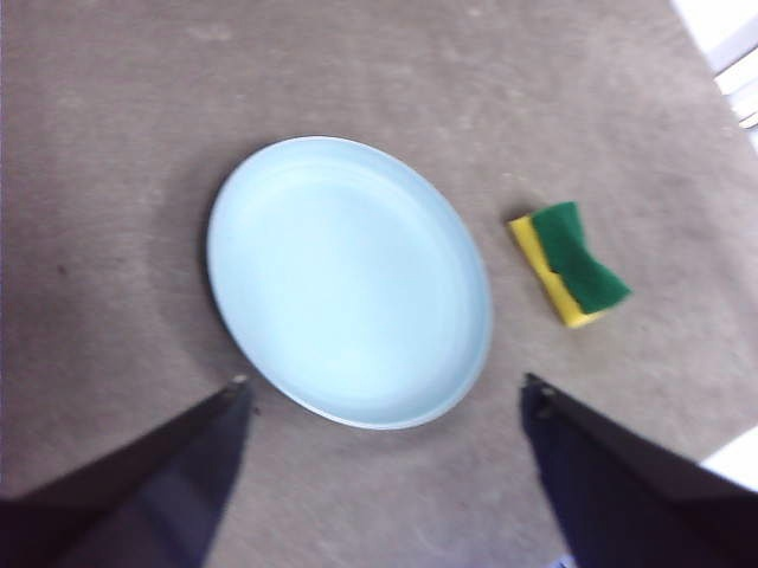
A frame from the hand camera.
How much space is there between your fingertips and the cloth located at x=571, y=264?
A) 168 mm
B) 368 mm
B) 368 mm
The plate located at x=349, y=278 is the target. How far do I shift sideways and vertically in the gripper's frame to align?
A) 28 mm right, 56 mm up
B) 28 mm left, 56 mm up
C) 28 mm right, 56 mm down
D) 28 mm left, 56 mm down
D) 28 mm left, 56 mm down
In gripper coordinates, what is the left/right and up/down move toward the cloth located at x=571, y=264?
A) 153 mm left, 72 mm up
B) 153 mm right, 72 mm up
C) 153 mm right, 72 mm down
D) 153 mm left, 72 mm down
C) 153 mm right, 72 mm down
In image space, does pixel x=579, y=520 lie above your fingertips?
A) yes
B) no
B) no
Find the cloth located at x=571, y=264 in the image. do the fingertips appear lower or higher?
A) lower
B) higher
A) lower
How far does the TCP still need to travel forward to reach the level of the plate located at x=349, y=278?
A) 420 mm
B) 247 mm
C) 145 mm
B) 247 mm
